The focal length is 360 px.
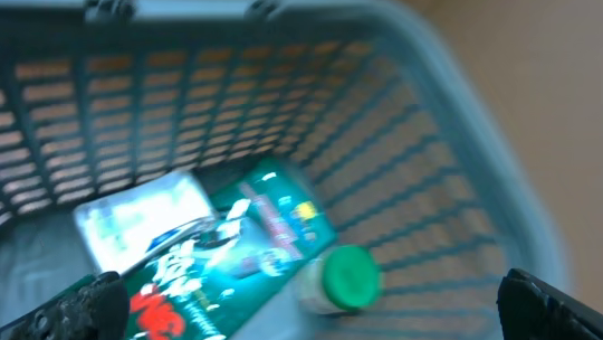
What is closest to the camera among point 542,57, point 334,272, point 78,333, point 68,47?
point 78,333

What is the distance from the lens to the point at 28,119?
250 millimetres

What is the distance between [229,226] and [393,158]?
0.670ft

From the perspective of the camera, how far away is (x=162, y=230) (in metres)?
0.395

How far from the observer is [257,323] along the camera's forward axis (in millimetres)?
410

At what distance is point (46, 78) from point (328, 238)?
1.130 ft

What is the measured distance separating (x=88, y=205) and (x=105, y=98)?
0.535ft

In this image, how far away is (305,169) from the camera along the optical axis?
0.505 metres

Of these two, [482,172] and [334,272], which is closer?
[482,172]

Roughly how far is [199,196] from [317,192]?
15.9cm

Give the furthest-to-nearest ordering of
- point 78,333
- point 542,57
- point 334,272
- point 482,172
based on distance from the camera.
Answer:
point 542,57, point 334,272, point 482,172, point 78,333

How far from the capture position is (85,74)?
238 mm

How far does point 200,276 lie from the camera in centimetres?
39.6

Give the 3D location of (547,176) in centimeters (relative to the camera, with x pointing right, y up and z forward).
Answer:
(34.5, -0.9, 49.0)

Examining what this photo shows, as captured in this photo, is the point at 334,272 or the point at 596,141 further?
the point at 596,141

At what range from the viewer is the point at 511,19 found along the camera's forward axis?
49.6 centimetres

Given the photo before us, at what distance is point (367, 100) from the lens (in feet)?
1.294

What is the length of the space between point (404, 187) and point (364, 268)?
3.91 inches

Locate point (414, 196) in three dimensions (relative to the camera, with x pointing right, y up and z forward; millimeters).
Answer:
(121, -28, 382)

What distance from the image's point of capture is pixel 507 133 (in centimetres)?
53.1

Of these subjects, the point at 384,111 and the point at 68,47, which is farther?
the point at 384,111

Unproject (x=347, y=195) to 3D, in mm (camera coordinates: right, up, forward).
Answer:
(60, -32, 465)

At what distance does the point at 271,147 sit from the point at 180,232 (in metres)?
0.153
